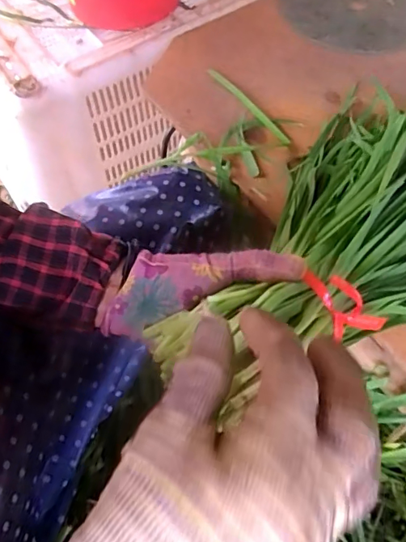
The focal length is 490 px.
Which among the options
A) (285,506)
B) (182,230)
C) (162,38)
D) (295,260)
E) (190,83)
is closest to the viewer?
(285,506)

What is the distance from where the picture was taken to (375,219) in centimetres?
38.6

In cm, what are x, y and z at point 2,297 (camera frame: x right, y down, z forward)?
(-14.4, 1.8, 34.3)

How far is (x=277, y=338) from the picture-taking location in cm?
21.6

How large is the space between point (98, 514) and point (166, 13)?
67.5 centimetres

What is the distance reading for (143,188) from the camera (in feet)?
1.443

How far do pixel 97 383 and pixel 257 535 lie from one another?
25.5 centimetres

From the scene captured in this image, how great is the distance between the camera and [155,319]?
34.3cm

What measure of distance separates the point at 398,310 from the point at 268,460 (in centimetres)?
26.0

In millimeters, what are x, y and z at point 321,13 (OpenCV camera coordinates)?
(171, -371, 670)

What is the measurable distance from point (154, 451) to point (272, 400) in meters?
0.049

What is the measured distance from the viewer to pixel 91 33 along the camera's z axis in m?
0.670

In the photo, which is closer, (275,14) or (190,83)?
(190,83)

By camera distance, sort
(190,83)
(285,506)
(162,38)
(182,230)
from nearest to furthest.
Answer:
(285,506)
(182,230)
(190,83)
(162,38)

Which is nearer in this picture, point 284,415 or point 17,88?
point 284,415

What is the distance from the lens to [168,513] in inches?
7.21

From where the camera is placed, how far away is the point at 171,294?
1.120ft

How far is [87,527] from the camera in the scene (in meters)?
0.191

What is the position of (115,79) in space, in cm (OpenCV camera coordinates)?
(-12.1, -26.5, 63.7)

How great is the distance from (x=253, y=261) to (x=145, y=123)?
46.3 centimetres

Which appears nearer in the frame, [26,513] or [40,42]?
[26,513]

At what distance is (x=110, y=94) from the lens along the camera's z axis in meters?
0.650
